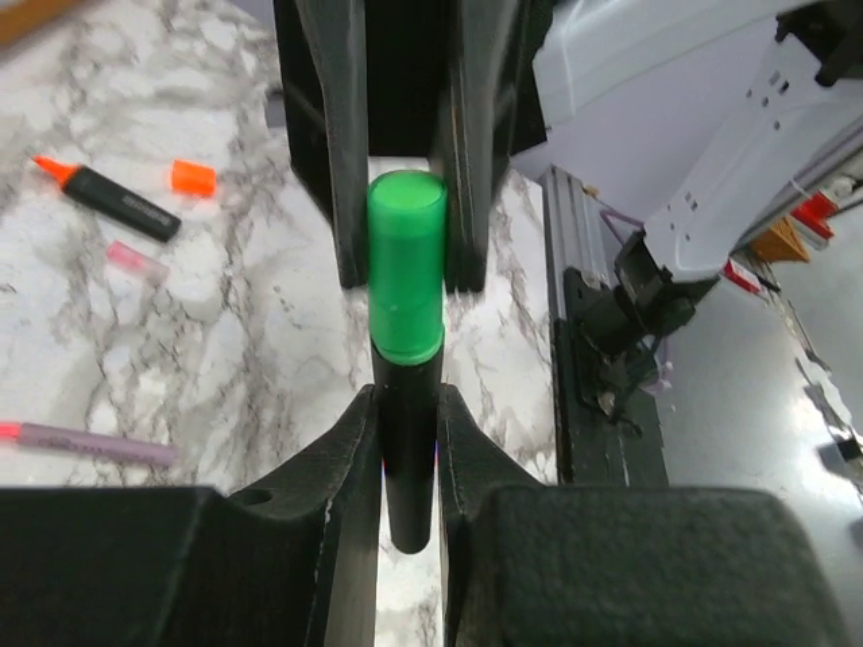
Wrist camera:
> Which direction, right or left, would you tug the orange cap located at (193,178) to get it nearer the middle of the image?
right
> Under the rule 'ignore the orange cap located at (193,178) unless it is the farther of it and the green-ended pen located at (406,198) from the lens', is the orange cap located at (193,178) ignored?
no
> To shift a digital zoom from framing the orange cap located at (193,178) to framing the green-ended pen located at (406,198), which horizontal direction must the view pan in the image, right or left?
right
> Camera's view: is leftward or rightward the way to push the pink pen located at (124,450) so it ends up touching the green-ended pen located at (406,198)?
rightward
> If you read the image row by row starting at the top edge, which of the orange cap located at (193,178) or the pink pen located at (124,450) comes up first?
the orange cap
